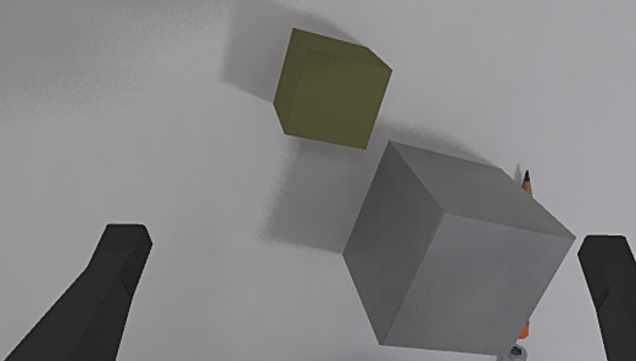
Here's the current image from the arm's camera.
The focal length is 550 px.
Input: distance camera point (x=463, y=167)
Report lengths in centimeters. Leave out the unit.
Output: 21.8
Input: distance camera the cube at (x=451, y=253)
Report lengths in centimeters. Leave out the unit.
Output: 17.8
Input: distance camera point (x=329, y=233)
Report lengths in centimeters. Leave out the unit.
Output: 23.4
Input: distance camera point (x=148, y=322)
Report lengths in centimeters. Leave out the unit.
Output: 23.6
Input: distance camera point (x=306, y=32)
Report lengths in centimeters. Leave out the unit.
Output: 18.9
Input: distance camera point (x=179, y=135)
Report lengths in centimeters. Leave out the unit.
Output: 20.1
